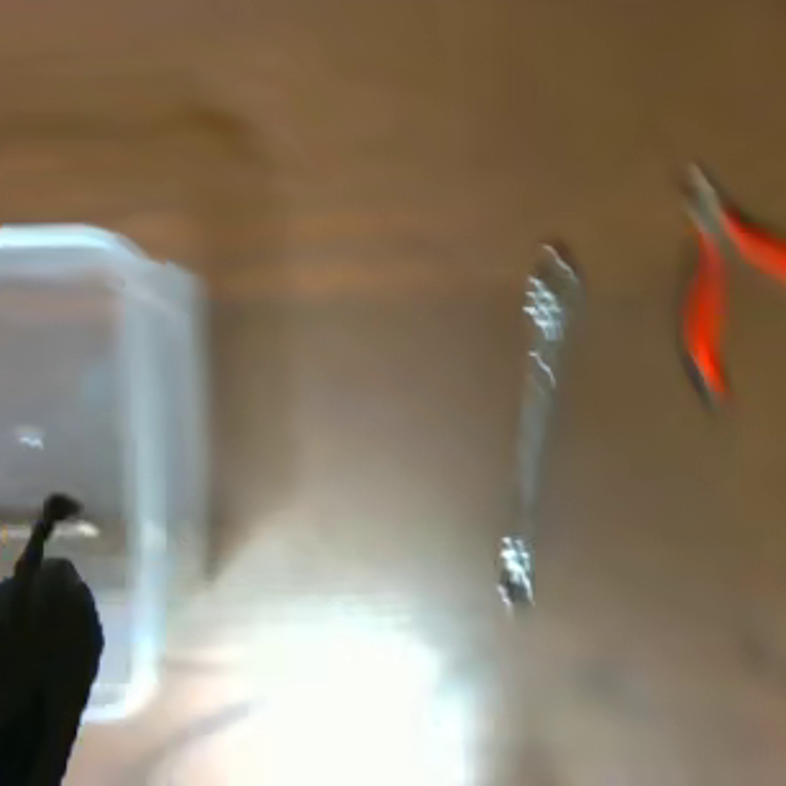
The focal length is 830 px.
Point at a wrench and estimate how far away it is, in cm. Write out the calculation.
Pixel: (554, 290)
Endpoints: (504, 601), (560, 250)
Apparent span = sqrt((560 - 504)^2 + (601 - 250)^2) = 355 px
Real span: about 17.2 cm
Depth = focal length * real span / apparent span = 830 * 17.2 / 355 = 40.2 cm
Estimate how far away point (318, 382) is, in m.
0.402
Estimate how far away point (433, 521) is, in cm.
40.3
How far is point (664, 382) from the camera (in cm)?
40.0
